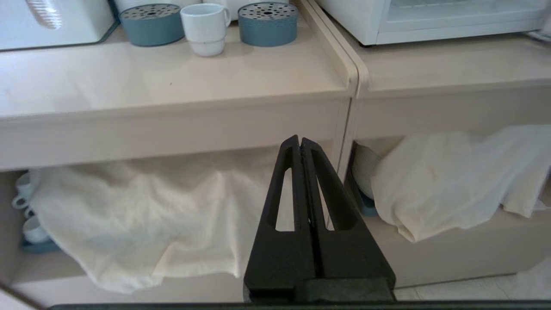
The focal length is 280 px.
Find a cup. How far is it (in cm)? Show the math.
Pixel: (205, 26)
Endpoints: (185, 33), (227, 26)
Size in the image = √((227 - 185)² + (33 - 26)²) = 43 px
Physical size ≈ 7.5 cm
Distance from the camera = focal length × physical size / size in the image = 280 × 7.5 / 43 = 48.8 cm
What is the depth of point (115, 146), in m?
0.444
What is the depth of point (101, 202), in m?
0.691
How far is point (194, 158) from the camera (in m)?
0.723
